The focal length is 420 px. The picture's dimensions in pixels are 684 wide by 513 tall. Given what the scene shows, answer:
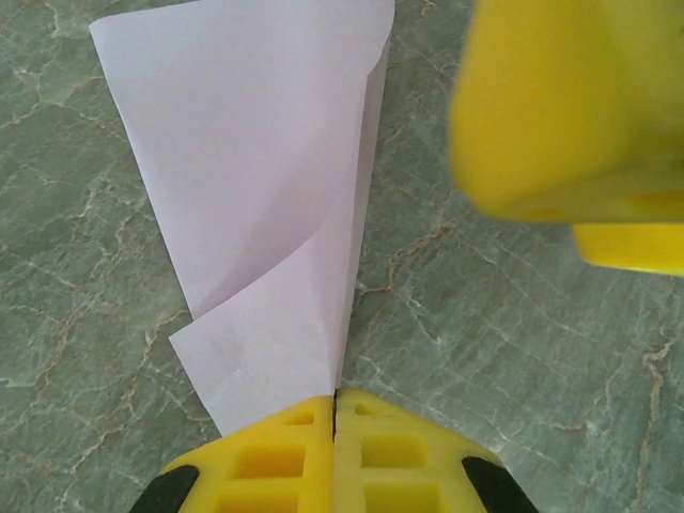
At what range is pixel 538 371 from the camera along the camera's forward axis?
5.47 inches

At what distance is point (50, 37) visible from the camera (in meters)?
0.132

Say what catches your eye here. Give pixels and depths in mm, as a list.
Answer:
- grey veined counter (534,352): 140 mm

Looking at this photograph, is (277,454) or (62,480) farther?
(62,480)

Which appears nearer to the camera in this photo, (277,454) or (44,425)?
(277,454)

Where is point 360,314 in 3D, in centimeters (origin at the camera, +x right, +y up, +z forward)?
(0.7, -1.8, 13.2)

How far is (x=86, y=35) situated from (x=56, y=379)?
0.351 ft

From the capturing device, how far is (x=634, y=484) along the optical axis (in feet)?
0.449

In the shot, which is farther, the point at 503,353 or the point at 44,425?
the point at 503,353

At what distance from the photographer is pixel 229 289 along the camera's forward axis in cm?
12.6

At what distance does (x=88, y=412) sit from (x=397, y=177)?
116 millimetres

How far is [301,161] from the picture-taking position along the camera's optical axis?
0.138m

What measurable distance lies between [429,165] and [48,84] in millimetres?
125

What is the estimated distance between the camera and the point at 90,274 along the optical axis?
119 millimetres

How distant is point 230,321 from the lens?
12.4cm

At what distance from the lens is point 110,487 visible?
10.9 centimetres

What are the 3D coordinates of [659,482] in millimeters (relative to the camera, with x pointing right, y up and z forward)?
(107, -75, 139)

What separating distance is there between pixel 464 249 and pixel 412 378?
47 mm
